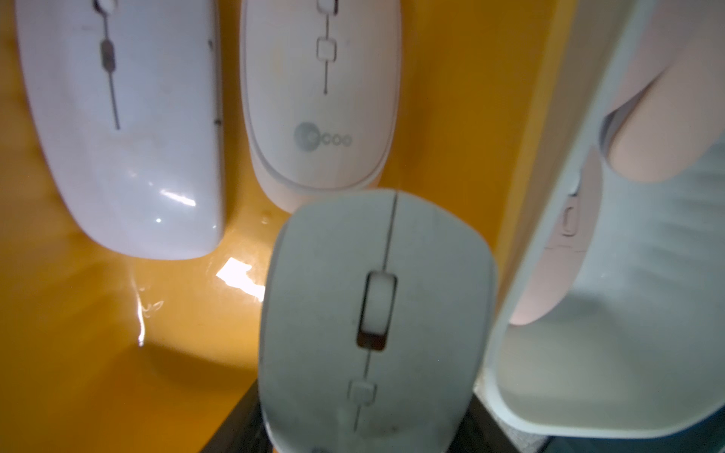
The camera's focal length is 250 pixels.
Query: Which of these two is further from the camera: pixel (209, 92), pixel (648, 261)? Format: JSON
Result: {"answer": "pixel (648, 261)"}
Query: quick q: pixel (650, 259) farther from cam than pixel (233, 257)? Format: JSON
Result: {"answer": true}
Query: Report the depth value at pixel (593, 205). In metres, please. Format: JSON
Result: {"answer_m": 0.129}
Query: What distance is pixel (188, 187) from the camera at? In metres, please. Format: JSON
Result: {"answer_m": 0.101}
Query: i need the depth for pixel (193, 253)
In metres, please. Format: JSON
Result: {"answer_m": 0.118}
